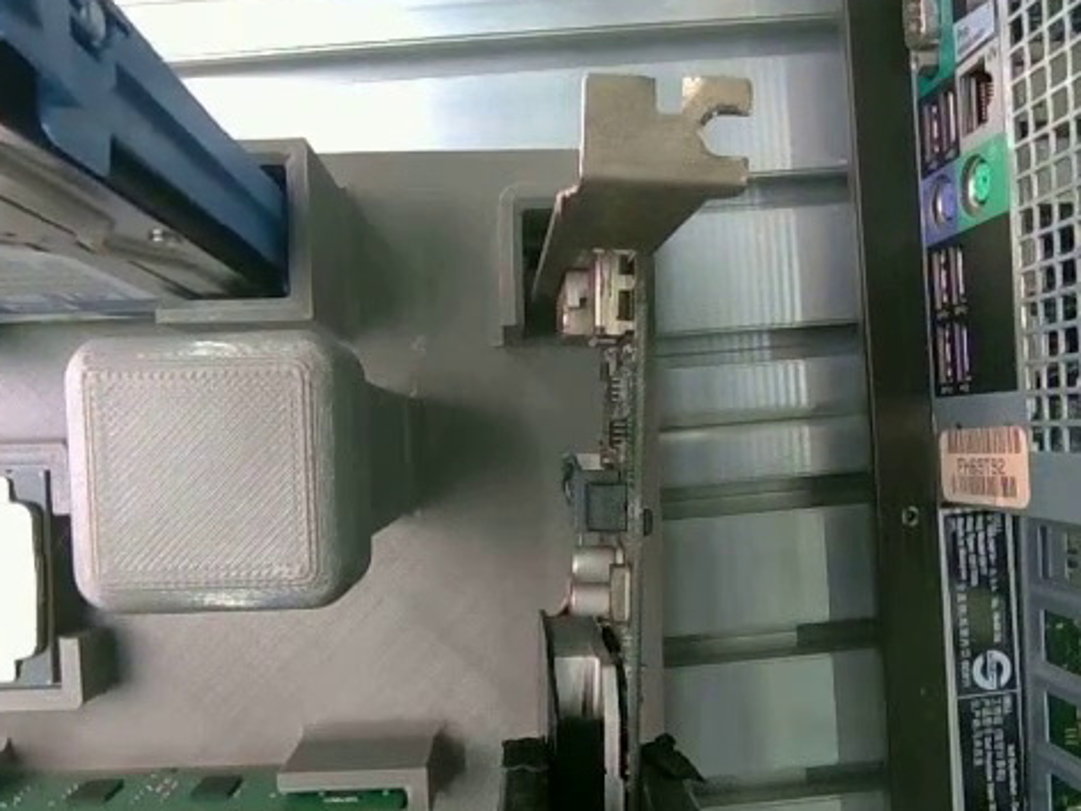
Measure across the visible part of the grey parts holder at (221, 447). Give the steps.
True size ≈ 2.8 cm
Opposite edges: (216, 335), (229, 607)
Size in the image = sqrt((229 - 216)^2 + (607 - 335)^2) = 272 px
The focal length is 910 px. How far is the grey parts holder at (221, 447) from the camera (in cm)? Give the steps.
Depth = focal length * true size / size in the image = 910 * 2.8 / 272 = 9.4 cm
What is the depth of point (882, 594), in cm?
23.2
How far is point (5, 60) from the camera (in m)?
0.091
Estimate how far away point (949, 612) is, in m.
0.229
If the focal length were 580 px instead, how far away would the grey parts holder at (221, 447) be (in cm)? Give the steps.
Depth = focal length * true size / size in the image = 580 * 2.8 / 272 = 6.0 cm
